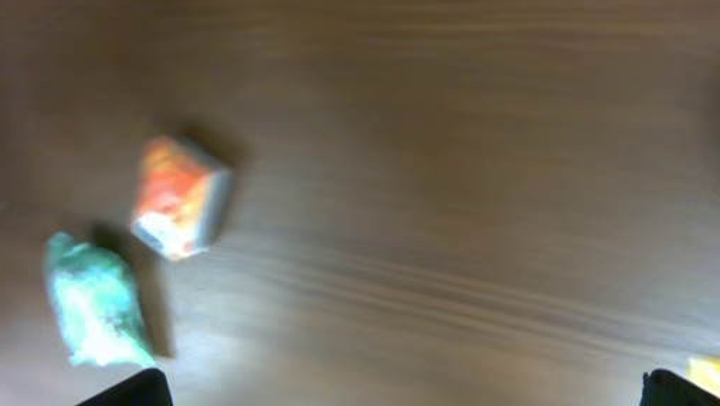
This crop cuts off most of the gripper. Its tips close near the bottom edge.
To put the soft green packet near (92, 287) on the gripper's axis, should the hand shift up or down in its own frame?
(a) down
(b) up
a
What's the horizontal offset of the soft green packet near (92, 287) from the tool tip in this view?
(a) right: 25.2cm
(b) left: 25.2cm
b
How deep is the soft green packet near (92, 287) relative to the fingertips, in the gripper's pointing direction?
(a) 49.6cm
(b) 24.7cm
b
